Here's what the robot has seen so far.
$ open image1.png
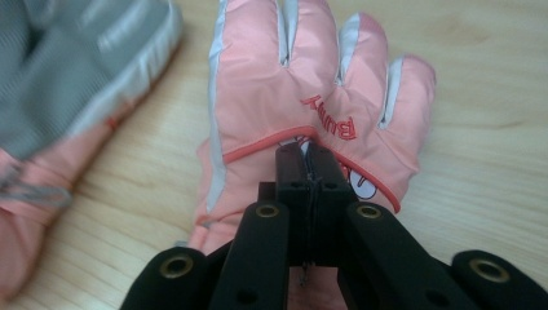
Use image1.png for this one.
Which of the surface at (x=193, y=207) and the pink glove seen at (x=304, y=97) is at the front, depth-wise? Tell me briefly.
Closer: the pink glove seen at (x=304, y=97)
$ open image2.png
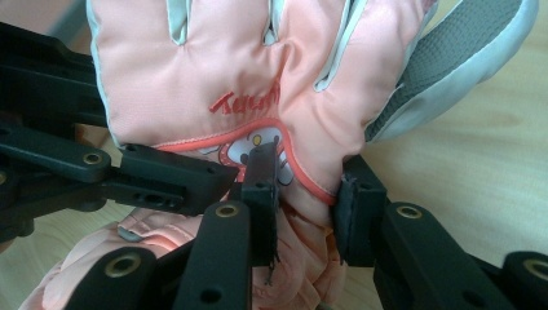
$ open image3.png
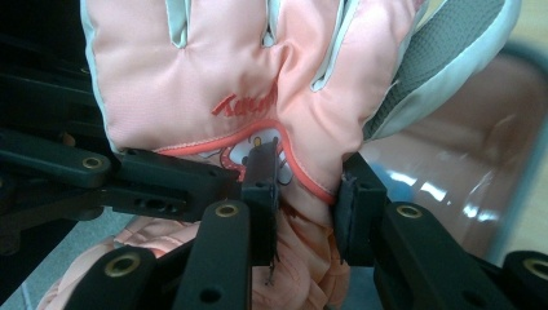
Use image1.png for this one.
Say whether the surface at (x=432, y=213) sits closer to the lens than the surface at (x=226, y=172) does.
No.
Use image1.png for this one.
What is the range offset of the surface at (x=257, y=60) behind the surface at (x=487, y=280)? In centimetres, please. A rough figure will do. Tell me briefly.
7 centimeters, approximately.
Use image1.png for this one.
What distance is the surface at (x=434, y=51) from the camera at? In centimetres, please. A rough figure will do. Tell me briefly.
Somewhere near 18 centimeters.
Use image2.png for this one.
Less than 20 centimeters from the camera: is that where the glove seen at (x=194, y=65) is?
Yes.
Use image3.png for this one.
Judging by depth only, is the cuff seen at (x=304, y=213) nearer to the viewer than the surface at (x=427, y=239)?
No.
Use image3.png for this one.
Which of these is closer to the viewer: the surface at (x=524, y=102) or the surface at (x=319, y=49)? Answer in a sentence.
It looks like the surface at (x=319, y=49) is nearer.
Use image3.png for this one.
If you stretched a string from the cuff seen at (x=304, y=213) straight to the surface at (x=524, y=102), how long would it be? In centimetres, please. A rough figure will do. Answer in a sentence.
That's roughly 16 centimeters.
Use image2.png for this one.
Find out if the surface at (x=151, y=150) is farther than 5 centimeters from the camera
Yes.
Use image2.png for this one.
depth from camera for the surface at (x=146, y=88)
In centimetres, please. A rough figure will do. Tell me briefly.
9 centimeters or so.
